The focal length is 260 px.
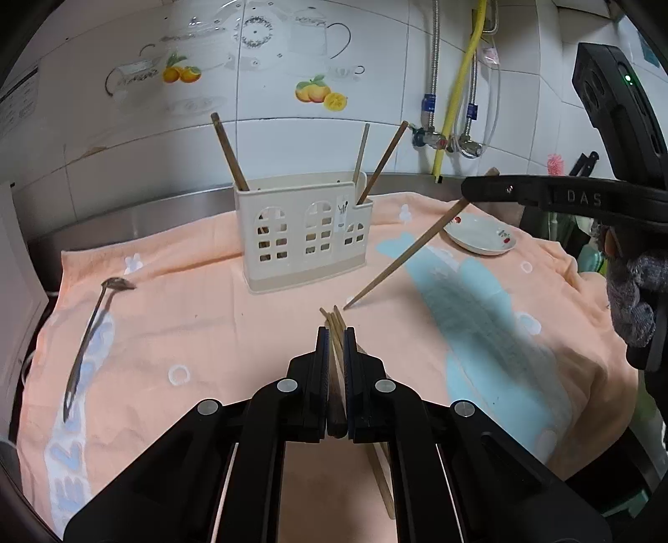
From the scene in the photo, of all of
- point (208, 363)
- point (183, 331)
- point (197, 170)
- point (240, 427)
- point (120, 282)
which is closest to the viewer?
point (240, 427)

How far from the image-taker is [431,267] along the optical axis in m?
0.429

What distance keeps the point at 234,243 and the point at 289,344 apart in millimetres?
211

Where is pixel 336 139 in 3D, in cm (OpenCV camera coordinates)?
(0.0, -24.4, 43.6)

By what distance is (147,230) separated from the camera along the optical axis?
33.8 centimetres

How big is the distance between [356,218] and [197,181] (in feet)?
0.886

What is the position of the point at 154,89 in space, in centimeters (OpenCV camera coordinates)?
(-28.1, -27.9, 24.4)

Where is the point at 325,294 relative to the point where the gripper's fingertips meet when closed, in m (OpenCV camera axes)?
(-0.015, -0.002, 0.221)

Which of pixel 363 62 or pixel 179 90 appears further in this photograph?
pixel 363 62

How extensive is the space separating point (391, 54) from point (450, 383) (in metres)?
0.567

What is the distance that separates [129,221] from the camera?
31.5cm

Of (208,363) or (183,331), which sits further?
(183,331)

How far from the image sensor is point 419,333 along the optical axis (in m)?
0.299

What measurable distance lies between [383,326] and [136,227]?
1.349ft

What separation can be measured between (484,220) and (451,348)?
43.1 centimetres

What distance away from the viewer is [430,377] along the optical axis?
24.2 cm

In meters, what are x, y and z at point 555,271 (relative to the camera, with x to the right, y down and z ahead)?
(0.489, 0.003, 0.418)

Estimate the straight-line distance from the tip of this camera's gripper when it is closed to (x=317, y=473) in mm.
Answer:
129

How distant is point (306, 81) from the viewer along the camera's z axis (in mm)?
350

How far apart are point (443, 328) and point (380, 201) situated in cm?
30.3

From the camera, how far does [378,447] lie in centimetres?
17.8

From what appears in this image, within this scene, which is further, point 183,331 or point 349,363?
point 183,331

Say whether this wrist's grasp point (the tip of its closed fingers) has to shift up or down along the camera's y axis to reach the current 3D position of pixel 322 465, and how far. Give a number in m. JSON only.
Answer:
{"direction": "down", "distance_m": 0.122}

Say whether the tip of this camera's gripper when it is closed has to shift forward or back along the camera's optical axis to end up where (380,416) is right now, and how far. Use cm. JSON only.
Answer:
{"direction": "back", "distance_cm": 6.1}

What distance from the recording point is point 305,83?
1.156ft

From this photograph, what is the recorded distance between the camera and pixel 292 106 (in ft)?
1.205

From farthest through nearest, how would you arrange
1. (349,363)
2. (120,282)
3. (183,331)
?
(120,282)
(183,331)
(349,363)
